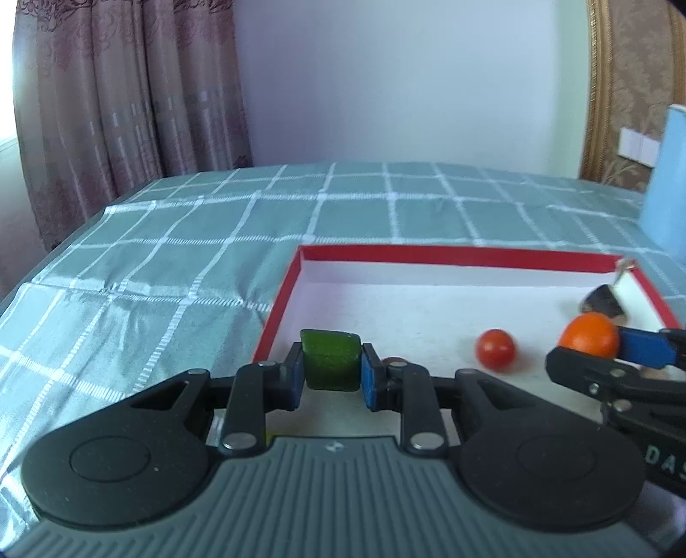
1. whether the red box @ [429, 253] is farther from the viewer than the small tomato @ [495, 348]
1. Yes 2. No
1
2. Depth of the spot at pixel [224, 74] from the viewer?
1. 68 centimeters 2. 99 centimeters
2
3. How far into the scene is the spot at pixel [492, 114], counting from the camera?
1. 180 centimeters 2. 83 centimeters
2
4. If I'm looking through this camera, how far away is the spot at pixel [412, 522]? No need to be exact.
4 centimeters
